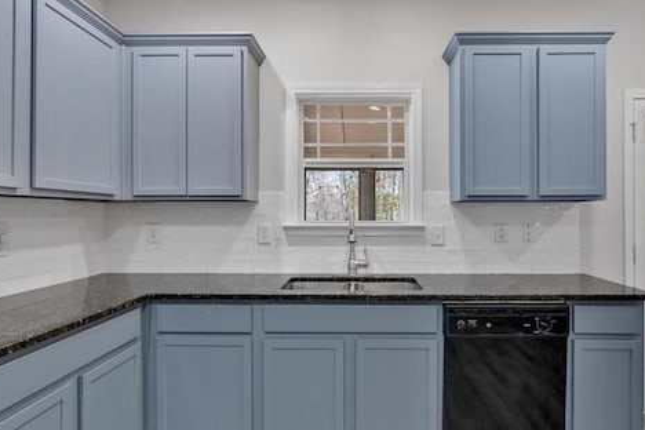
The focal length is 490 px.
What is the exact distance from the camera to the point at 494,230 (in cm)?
317

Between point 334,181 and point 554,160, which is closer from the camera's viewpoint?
point 554,160

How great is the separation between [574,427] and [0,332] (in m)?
2.51

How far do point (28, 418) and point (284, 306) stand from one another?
44.8 inches

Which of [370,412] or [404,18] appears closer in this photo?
[370,412]

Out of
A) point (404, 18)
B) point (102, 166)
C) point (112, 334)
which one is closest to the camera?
point (112, 334)

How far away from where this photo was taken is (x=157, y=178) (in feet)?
9.77

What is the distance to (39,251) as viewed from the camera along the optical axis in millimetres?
2727

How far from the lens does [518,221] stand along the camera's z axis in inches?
124

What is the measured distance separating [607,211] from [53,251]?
339 centimetres

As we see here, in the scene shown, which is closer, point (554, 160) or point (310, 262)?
point (554, 160)

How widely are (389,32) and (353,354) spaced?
2.09 meters

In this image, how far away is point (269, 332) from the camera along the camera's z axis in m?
2.49

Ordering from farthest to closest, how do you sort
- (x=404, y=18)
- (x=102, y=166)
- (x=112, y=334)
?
(x=404, y=18), (x=102, y=166), (x=112, y=334)

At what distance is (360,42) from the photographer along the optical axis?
10.7 ft

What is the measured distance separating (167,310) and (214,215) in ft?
2.98

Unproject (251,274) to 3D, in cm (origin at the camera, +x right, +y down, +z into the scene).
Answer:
(-45, 39, 321)

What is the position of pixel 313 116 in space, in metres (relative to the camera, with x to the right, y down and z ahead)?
(-0.06, -0.68, 3.40)

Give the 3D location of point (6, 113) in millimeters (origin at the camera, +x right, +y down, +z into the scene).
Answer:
(-1212, -389, 1981)

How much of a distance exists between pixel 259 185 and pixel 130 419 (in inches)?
61.7

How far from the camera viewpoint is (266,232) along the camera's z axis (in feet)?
10.8

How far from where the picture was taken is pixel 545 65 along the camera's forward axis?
9.09 feet

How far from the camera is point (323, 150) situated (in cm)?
339
